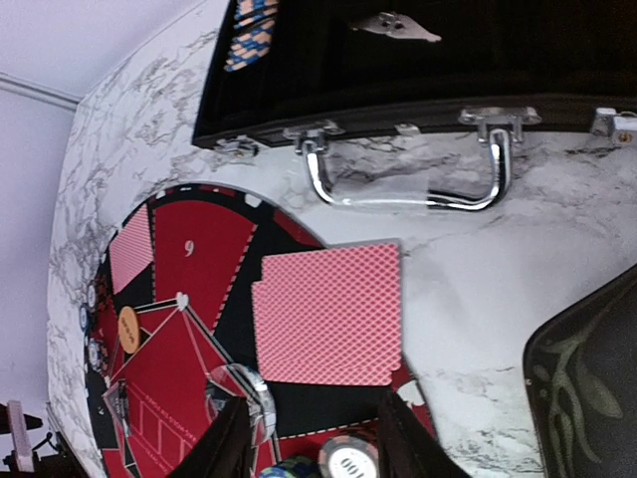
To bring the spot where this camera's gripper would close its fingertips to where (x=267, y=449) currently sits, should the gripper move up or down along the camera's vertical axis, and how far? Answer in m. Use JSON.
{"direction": "down", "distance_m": 0.088}

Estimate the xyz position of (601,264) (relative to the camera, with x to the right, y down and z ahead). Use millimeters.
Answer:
(124, 12, 110)

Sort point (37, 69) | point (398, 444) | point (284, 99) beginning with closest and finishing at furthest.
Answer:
point (398, 444)
point (284, 99)
point (37, 69)

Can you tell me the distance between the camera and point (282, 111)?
6.87 inches

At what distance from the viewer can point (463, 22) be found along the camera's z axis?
0.15m

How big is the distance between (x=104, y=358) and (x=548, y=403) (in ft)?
1.39

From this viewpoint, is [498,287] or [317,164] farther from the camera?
[317,164]

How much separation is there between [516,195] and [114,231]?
1.313 ft

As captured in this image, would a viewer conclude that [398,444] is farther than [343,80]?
No

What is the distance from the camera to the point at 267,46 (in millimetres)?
210

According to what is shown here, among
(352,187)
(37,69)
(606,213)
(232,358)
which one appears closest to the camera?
(606,213)

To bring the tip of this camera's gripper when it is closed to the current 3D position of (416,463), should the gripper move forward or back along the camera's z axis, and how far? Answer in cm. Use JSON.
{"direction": "back", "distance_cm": 3.5}

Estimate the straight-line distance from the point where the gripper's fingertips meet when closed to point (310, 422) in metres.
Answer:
0.10

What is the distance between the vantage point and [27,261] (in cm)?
57.1

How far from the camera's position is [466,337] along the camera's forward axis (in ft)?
0.47

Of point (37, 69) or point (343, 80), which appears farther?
point (37, 69)

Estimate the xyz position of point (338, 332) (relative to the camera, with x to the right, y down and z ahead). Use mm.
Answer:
(15, 51, 178)

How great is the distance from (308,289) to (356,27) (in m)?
0.16

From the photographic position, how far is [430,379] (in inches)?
5.82

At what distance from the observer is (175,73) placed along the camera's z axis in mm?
332

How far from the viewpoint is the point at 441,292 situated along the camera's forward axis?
15.2 cm

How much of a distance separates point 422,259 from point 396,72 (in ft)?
0.34

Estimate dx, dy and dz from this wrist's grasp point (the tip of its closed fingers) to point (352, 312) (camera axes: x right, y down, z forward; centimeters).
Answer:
(2.1, -1.2, 8.1)

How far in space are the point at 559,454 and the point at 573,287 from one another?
0.07m

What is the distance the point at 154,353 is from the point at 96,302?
0.409 ft

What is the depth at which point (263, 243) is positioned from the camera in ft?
0.71

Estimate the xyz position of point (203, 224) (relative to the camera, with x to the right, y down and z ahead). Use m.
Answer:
(-0.082, -0.009, 0.256)
